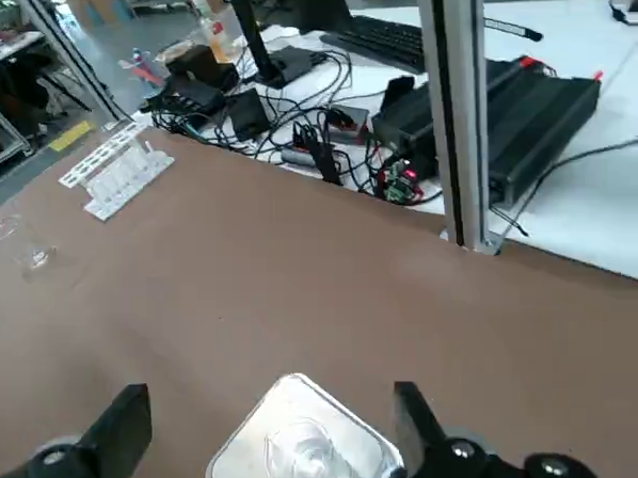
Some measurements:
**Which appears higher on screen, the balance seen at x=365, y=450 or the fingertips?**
The fingertips

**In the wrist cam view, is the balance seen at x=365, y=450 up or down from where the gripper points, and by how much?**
17.1 centimeters down

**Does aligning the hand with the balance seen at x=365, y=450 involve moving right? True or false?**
True

